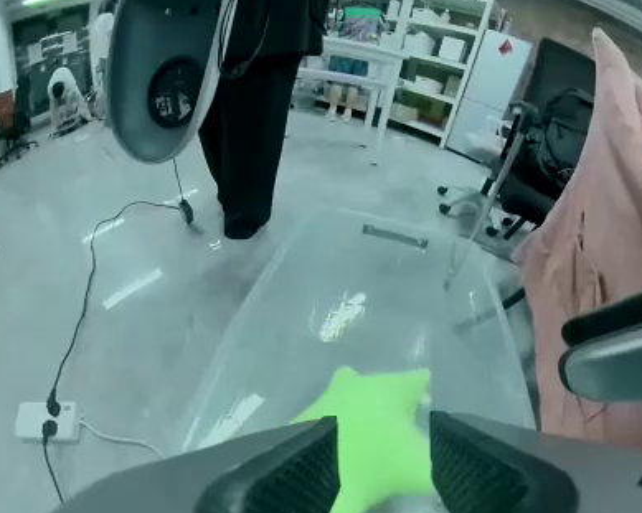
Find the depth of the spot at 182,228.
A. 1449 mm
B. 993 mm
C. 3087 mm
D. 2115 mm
B

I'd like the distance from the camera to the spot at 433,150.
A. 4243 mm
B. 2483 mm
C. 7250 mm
B

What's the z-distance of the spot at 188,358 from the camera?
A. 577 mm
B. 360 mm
A

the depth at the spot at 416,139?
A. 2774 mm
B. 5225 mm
A

